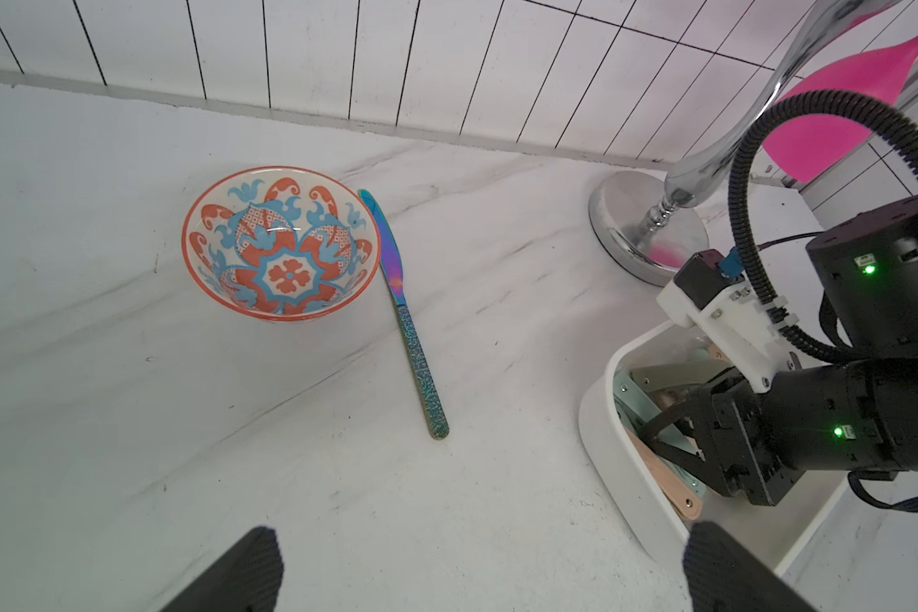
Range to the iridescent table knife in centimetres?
It's 35 centimetres away.
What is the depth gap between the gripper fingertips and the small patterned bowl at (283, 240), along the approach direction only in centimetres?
About 25 centimetres along the axis.
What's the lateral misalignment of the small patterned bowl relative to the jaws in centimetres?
14 centimetres left to line up with the small patterned bowl.
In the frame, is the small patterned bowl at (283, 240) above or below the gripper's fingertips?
In the frame, the small patterned bowl at (283, 240) is above the gripper's fingertips.
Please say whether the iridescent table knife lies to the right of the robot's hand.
no
